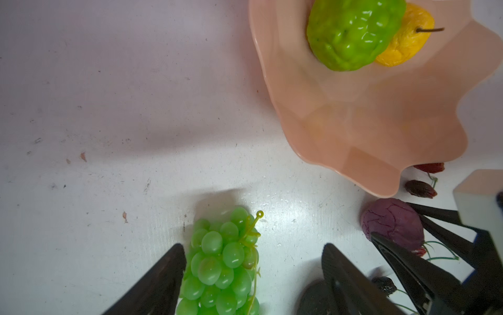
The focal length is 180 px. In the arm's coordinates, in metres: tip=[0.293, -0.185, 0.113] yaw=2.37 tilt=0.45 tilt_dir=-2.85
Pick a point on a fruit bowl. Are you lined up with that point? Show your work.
Fruit bowl: pixel (369, 121)
Spot straight below the gripper: (228, 197)
Error right in the image ≈ 0.162 m
Error up in the image ≈ 0.078 m
Image right, in the arm's axes = (cos(yaw), sin(yaw)) = (cos(2.37), sin(2.37)) = (-0.717, 0.697)
Image up, in the arm's axes = (-sin(yaw), cos(yaw)) = (-0.697, -0.717)
Move = error right × image right + error up × image up = 0.162 × (-0.717, 0.697) + 0.078 × (-0.697, -0.717) = (-0.171, 0.057) m
Goal = tip + move = (0.293, -0.185) + (-0.171, 0.057) = (0.122, -0.128) m
Length of the move = √((-0.171)² + 0.057²) = 0.180 m
Lined up (within 0.02 m)? 0.180 ≥ 0.02, so no
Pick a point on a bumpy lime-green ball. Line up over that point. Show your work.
Bumpy lime-green ball: pixel (351, 27)
Spot straight below the gripper: (228, 197)
Error right in the image ≈ 0.087 m
Error up in the image ≈ 0.137 m
Image right, in the arm's axes = (cos(yaw), sin(yaw)) = (cos(2.37), sin(2.37)) = (-0.717, 0.697)
Image up, in the arm's axes = (-sin(yaw), cos(yaw)) = (-0.697, -0.717)
Move = error right × image right + error up × image up = 0.087 × (-0.717, 0.697) + 0.137 × (-0.697, -0.717) = (-0.158, -0.038) m
Goal = tip + move = (0.293, -0.185) + (-0.158, -0.038) = (0.135, -0.223) m
Length of the move = √((-0.158)² + (-0.038)²) = 0.163 m
Already lined up (within 0.02 m)? 0.163 ≥ 0.02, so no
